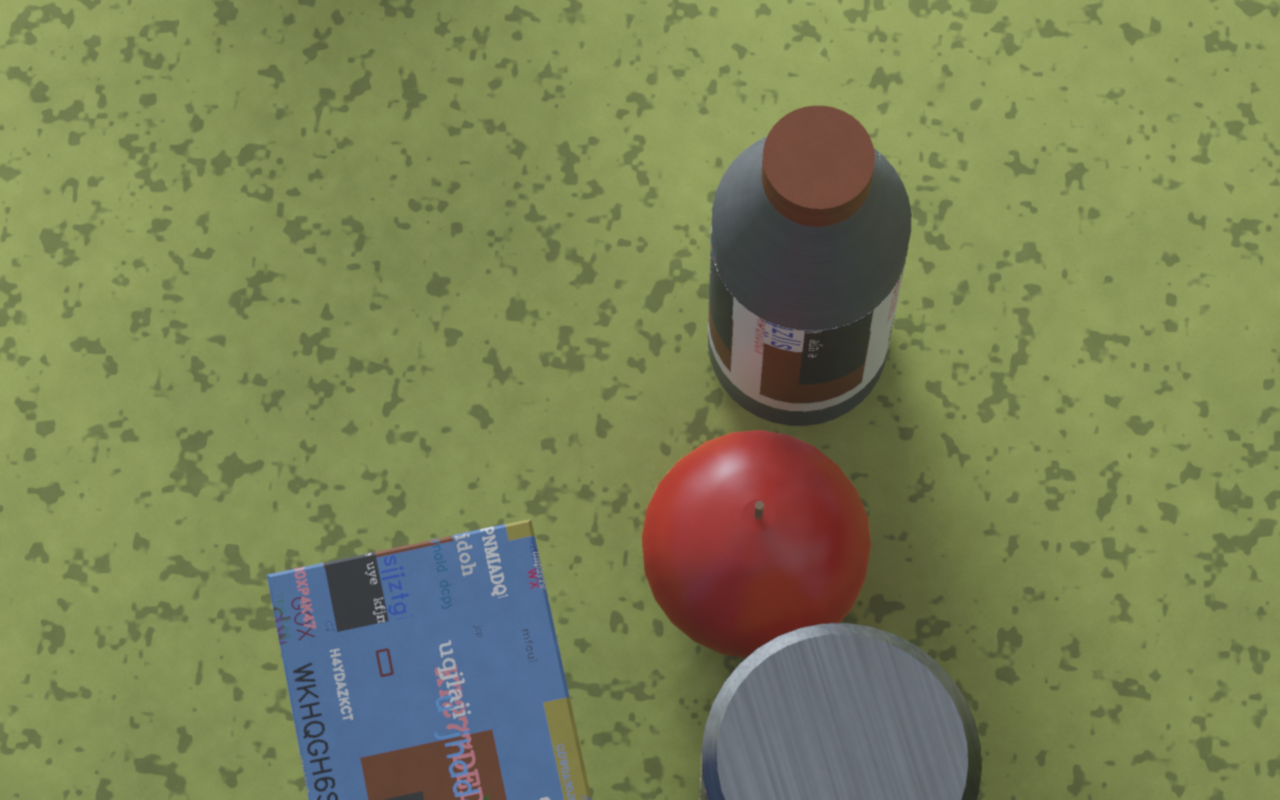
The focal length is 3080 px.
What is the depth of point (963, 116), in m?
0.986
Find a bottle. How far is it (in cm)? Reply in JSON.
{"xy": [806, 268], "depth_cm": 84.5}
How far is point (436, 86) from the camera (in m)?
0.991
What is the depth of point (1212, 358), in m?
0.959
